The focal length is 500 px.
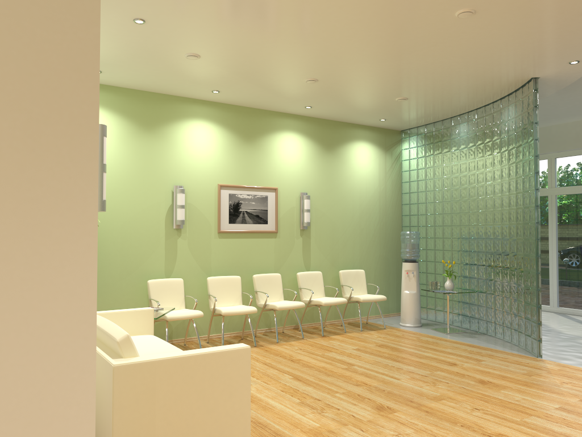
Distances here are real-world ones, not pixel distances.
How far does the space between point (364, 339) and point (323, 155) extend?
3.03m

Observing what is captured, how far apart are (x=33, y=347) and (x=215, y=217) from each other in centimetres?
499

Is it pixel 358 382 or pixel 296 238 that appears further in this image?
pixel 296 238

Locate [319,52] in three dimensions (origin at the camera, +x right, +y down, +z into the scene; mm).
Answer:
(298, -1724, 5227)

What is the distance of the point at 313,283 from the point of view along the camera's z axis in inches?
308

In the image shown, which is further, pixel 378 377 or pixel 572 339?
pixel 572 339

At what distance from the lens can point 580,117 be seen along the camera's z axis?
8.80 metres

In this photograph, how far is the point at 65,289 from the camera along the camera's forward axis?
7.47ft

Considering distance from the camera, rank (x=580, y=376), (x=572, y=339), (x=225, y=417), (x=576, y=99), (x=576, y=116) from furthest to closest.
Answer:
(x=576, y=116) → (x=576, y=99) → (x=572, y=339) → (x=580, y=376) → (x=225, y=417)

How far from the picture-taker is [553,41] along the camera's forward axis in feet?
16.2

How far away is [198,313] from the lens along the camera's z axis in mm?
6223

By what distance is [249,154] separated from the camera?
748cm

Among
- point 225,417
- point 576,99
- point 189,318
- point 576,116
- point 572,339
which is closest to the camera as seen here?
point 225,417

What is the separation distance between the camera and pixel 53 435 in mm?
2235

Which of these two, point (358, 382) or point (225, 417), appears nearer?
point (225, 417)

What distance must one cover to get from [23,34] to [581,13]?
4329mm

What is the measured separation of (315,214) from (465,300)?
8.80 feet

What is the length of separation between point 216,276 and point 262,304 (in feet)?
2.49

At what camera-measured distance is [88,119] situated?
2350 millimetres

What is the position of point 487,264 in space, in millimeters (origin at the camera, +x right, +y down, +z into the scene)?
(2859, 664, 7316)

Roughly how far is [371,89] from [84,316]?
5177mm

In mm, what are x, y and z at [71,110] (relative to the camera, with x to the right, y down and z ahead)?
(-1007, -494, 2310)

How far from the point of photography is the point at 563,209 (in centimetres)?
937
